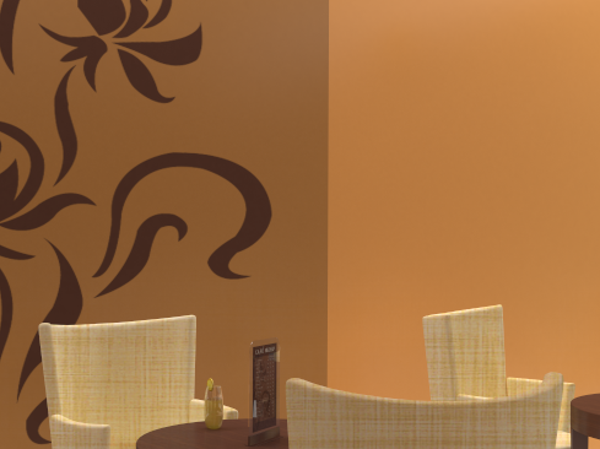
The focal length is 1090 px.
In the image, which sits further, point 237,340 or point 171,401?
point 237,340

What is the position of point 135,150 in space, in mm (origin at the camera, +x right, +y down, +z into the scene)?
(-757, -342, 4966)

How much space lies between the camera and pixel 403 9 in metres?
5.75

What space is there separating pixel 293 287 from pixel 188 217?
0.67 meters

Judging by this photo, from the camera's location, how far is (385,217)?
5694 millimetres

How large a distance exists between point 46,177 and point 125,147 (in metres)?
0.41

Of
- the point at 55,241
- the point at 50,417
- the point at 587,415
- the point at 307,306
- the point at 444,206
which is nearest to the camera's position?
the point at 50,417

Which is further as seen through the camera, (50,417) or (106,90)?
(106,90)

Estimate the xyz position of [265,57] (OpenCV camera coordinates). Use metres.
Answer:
(-0.17, -0.82, 5.32)

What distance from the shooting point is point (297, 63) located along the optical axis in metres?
5.42

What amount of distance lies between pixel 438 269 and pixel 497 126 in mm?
871

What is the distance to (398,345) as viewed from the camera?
18.8ft

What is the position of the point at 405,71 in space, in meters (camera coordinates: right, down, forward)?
(0.55, -0.80, 5.76)

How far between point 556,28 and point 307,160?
1823 mm

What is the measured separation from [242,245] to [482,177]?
1525 mm

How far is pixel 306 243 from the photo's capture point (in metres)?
5.44

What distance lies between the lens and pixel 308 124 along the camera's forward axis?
17.9 ft

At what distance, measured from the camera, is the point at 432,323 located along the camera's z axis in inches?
188

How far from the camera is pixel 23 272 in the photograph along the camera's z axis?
15.4 ft

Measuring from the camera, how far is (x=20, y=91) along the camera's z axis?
15.3 feet

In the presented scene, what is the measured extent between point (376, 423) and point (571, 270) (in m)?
4.08

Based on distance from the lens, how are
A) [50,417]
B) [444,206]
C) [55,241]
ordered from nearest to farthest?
[50,417] → [55,241] → [444,206]

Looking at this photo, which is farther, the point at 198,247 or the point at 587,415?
the point at 198,247
